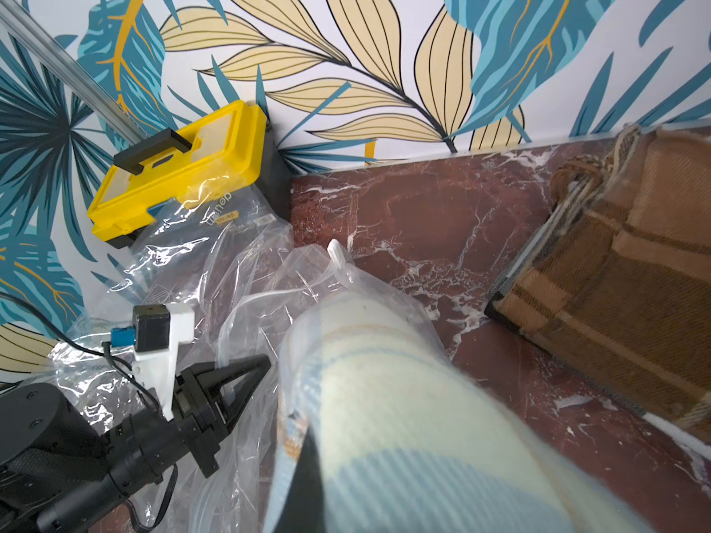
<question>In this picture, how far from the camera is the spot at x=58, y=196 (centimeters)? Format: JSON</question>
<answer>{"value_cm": 52.6}</answer>
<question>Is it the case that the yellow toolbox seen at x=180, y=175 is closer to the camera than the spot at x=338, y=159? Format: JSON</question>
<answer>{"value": true}</answer>
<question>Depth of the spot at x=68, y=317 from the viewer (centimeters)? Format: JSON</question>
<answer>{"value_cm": 54.4}</answer>
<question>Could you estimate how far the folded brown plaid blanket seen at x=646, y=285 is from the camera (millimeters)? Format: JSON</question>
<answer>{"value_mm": 297}</answer>
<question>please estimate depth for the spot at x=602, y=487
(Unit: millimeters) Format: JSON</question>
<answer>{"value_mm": 294}</answer>
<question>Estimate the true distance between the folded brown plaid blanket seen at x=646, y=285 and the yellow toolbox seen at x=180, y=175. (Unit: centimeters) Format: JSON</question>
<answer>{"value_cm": 58.3}</answer>
